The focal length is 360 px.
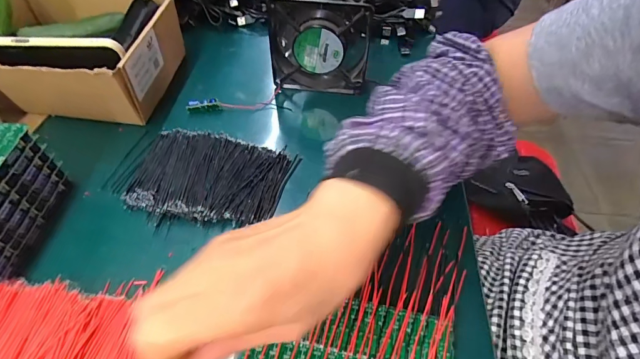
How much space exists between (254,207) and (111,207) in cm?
14.5

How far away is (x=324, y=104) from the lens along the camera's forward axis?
496 millimetres

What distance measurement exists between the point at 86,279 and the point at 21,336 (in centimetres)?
6.5

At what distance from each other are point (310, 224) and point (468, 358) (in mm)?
179

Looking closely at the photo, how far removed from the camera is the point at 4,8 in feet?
1.38

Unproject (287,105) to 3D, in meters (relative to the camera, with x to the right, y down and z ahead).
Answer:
(-0.046, -0.105, 0.507)

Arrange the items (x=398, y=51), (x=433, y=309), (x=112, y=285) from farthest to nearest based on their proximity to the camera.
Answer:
(x=398, y=51) → (x=112, y=285) → (x=433, y=309)

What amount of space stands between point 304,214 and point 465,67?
18.9cm

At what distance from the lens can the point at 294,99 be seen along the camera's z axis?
19.61 inches

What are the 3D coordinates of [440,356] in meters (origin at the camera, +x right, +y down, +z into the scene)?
(0.088, 0.130, 0.262)

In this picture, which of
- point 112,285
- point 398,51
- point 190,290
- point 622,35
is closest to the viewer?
point 190,290

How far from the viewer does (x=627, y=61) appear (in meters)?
0.22

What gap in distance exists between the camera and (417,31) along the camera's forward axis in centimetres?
54.2

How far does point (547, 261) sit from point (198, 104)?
43.4 centimetres

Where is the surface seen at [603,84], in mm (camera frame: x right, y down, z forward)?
(188, -63, 238)

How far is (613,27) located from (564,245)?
25.9cm

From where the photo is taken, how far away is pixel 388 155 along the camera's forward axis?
235mm

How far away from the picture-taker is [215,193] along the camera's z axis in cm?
35.4

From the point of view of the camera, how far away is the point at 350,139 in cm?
26.0

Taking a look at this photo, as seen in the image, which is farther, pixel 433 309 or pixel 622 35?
pixel 433 309

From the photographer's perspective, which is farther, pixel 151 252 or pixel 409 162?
pixel 151 252

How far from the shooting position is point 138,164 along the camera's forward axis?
392mm
